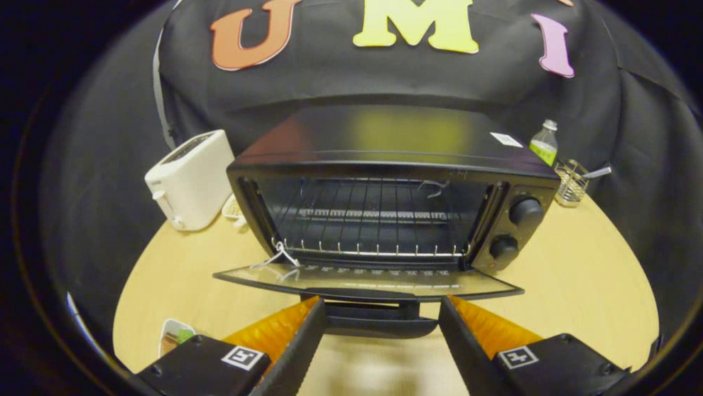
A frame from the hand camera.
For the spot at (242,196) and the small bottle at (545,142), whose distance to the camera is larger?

The small bottle at (545,142).

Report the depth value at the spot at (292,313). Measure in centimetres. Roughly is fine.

12 centimetres.

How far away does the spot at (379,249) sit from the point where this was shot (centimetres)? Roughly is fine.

28 centimetres.

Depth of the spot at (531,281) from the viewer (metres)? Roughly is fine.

0.24 metres.

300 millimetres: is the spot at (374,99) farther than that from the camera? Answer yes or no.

Yes.

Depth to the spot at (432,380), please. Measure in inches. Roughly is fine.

6 inches.

